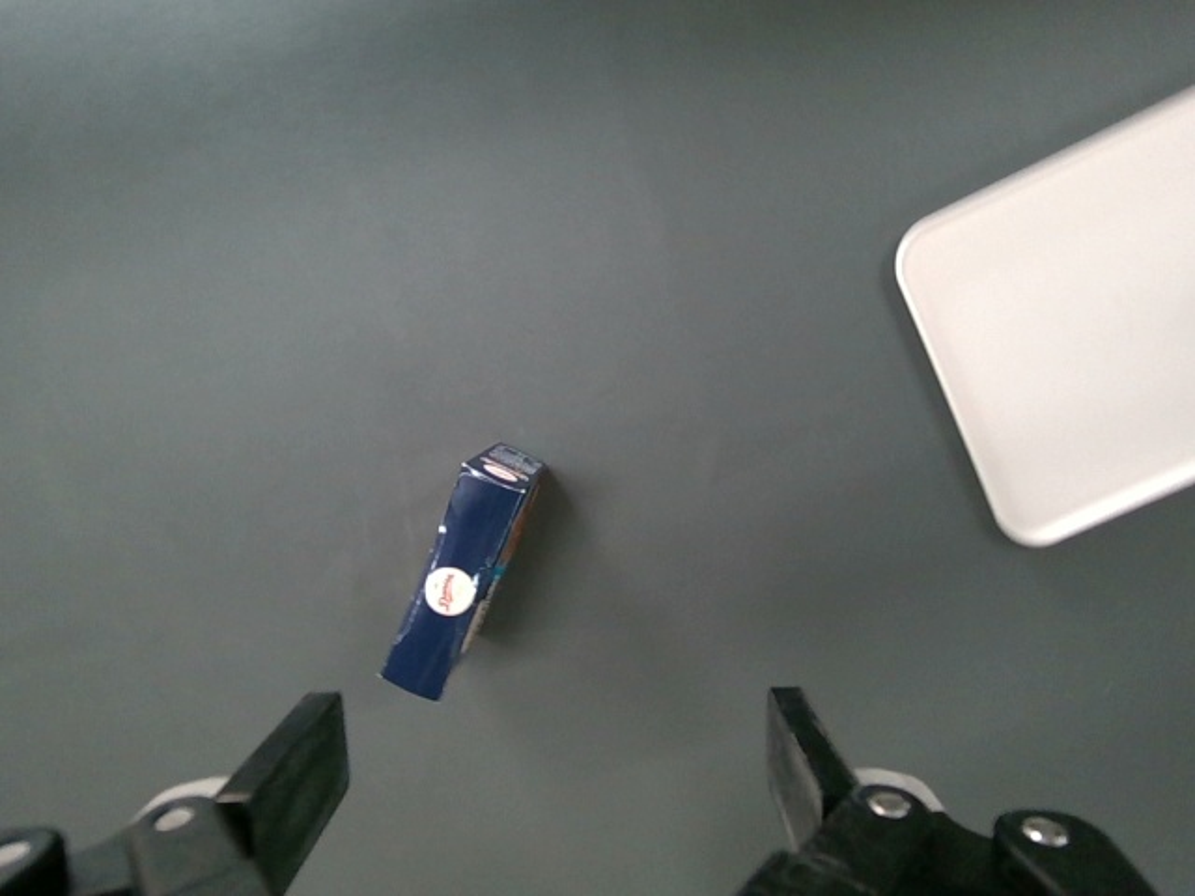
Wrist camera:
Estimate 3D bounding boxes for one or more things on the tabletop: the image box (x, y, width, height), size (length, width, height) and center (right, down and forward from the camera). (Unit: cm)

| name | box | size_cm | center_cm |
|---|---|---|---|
| dark blue box | [381, 444, 164, 256] | [15.9, 4.8, 12.6] | [-8.6, 7.7, 51.8] |

